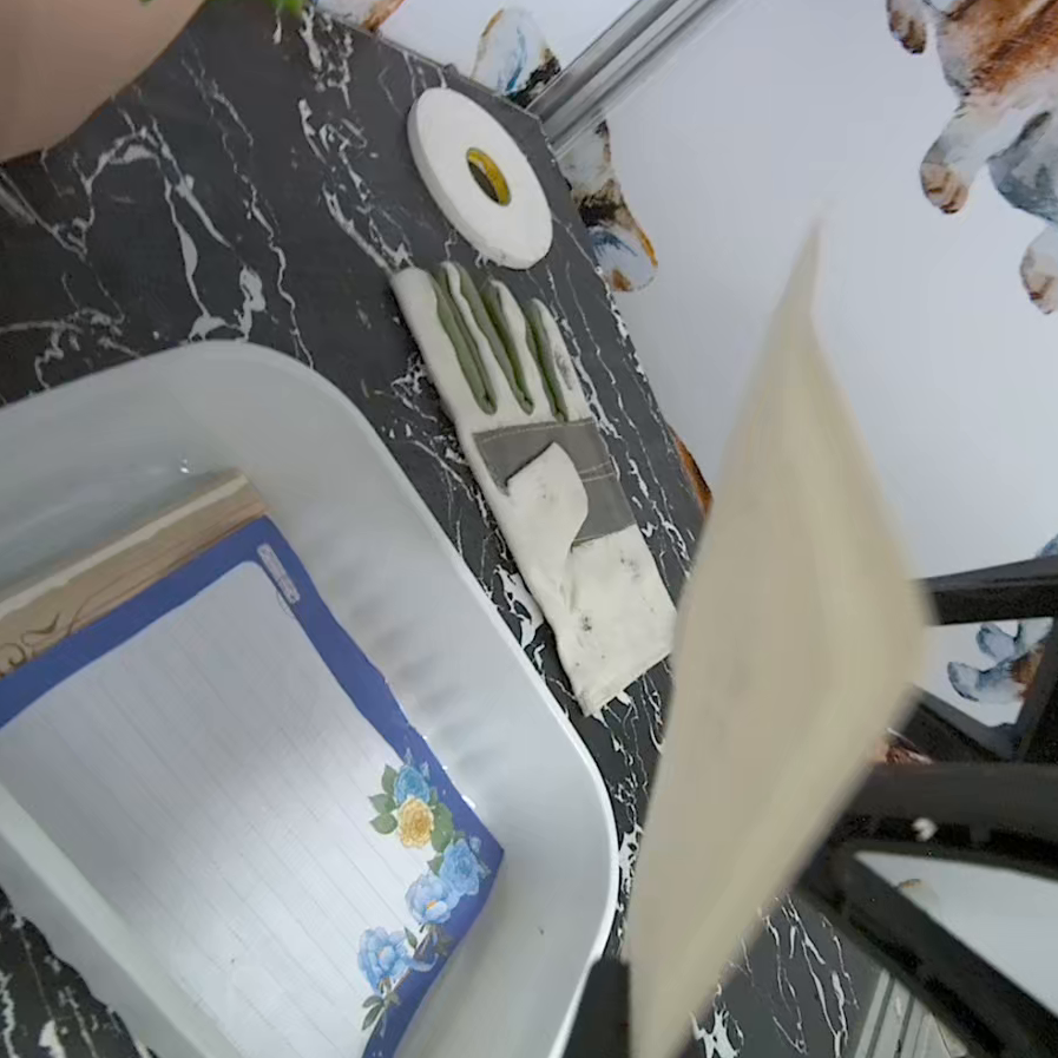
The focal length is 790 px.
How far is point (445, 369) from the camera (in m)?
0.436
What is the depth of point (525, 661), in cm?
31.6
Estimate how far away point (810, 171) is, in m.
0.626
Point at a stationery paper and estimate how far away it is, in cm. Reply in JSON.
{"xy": [205, 747], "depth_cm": 26.0}
